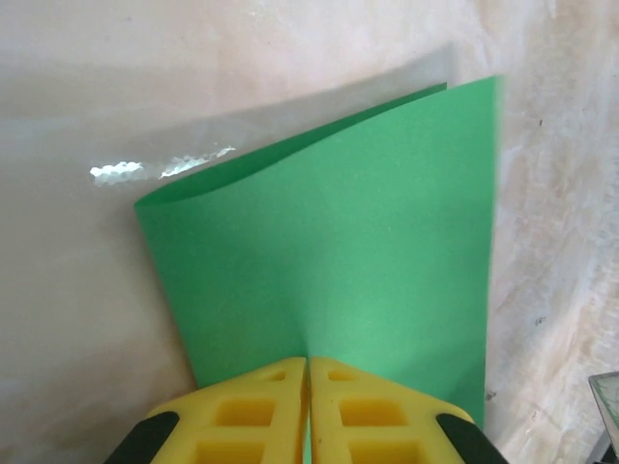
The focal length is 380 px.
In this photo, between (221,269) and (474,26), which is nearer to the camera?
(221,269)

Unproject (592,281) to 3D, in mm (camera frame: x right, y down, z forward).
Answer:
(193, 31, 251)

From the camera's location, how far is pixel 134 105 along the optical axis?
0.199ft

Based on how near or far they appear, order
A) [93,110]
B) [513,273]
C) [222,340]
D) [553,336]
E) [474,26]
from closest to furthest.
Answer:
1. [93,110]
2. [222,340]
3. [474,26]
4. [513,273]
5. [553,336]

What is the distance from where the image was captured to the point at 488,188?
13.2cm

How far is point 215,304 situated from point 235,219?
0.017 m

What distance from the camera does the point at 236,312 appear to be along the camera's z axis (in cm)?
7.9

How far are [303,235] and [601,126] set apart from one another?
20.7 cm

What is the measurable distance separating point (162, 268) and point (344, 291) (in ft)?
0.157

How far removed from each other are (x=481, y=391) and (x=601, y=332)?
205mm

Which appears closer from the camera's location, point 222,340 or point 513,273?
point 222,340

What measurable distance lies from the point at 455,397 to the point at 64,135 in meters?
0.156

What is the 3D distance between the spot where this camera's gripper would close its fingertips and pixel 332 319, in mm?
15

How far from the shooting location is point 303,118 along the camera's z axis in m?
0.081

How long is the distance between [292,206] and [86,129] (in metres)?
0.041

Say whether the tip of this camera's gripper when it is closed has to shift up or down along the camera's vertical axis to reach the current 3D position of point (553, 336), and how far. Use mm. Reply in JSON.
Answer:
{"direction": "down", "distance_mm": 25}

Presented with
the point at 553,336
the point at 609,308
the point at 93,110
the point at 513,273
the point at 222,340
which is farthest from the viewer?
the point at 609,308

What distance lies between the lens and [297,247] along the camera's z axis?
0.085m

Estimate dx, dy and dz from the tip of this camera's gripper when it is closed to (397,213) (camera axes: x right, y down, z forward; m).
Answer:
(0.025, -0.040, 0.010)

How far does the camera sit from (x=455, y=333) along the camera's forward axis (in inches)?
5.45

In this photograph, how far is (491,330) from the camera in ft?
0.535

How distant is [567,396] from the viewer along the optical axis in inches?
10.55

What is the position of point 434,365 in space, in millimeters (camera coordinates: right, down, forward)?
(47, 46, 134)

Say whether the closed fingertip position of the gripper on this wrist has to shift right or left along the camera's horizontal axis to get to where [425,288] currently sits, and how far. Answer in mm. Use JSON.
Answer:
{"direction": "right", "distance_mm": 38}

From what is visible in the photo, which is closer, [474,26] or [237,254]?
[237,254]

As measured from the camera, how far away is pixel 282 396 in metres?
0.070

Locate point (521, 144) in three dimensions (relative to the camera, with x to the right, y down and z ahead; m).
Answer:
(0.085, -0.035, 0.147)
